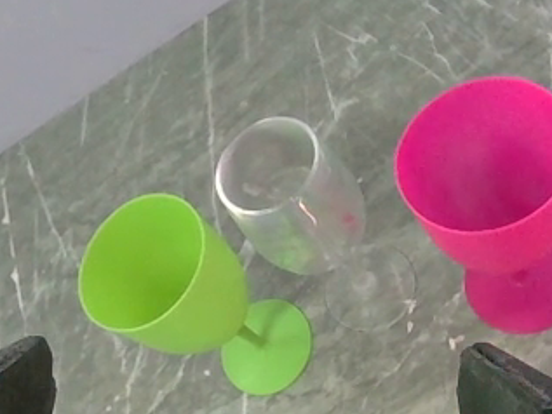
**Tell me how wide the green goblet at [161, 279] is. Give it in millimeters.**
Something like 73 millimeters.

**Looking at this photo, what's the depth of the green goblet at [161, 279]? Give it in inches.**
Around 17.2 inches.

